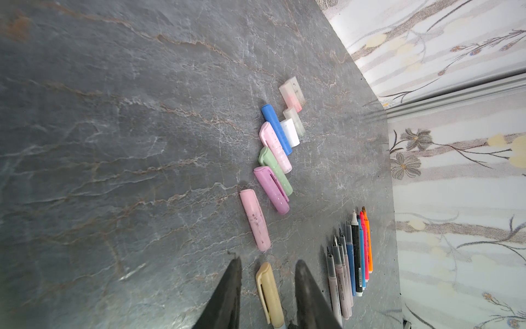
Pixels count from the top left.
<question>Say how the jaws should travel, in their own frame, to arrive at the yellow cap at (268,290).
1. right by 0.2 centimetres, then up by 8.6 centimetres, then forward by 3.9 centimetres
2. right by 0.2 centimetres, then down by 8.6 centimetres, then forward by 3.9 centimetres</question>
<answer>2</answer>
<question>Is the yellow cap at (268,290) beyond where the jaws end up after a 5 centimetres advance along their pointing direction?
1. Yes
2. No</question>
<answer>2</answer>
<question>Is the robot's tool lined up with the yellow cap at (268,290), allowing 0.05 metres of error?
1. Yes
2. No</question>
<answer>2</answer>
